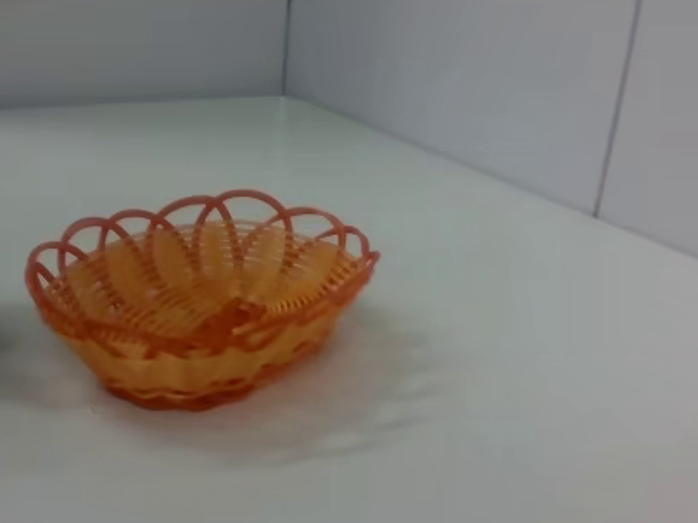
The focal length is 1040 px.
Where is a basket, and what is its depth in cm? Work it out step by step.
Pixel: (189, 311)
Endpoints: (58, 332), (374, 266)
Apparent span = sqrt((374 - 58)**2 + (332 - 266)**2) = 323 px
Actual span ~ 13.3 cm
Distance = focal length * actual span / apparent span = 1040 * 13.3 / 323 = 42.8 cm
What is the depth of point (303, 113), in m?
0.912
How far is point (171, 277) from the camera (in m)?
0.469
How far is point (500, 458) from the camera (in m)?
0.390
